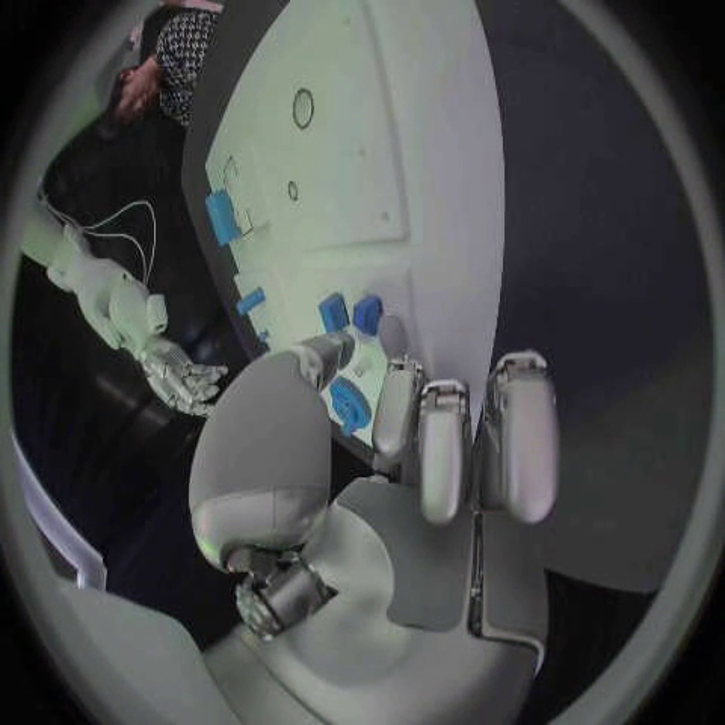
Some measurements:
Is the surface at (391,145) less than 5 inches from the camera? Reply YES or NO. YES
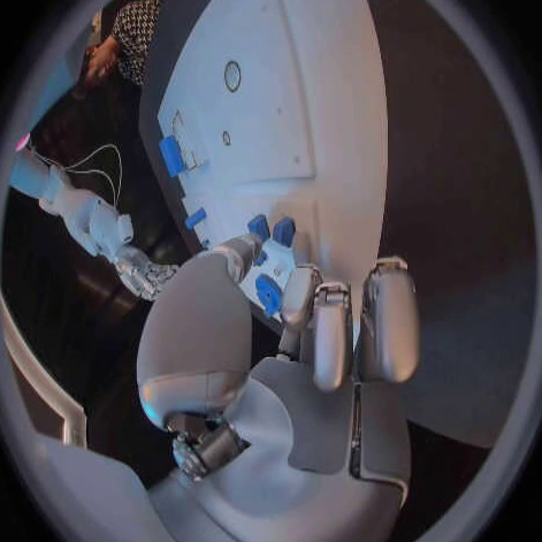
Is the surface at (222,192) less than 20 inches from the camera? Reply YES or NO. YES
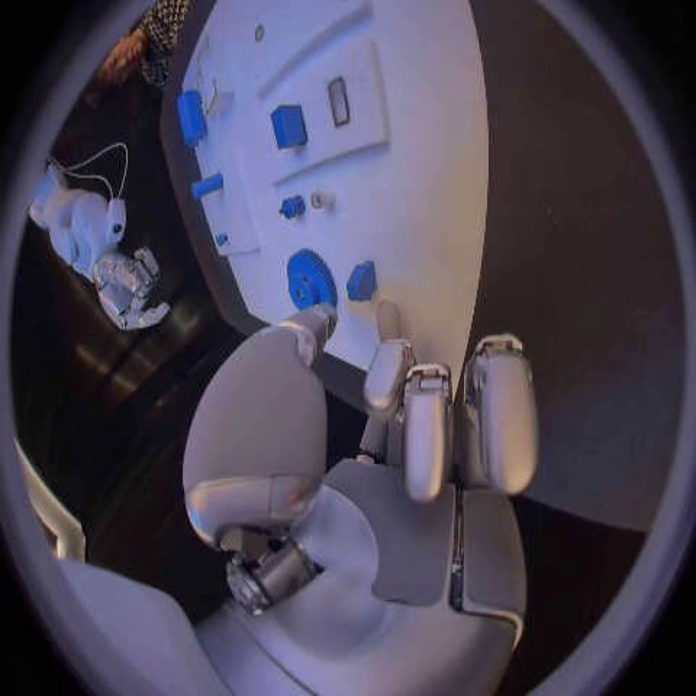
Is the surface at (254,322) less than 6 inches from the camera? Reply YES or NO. NO
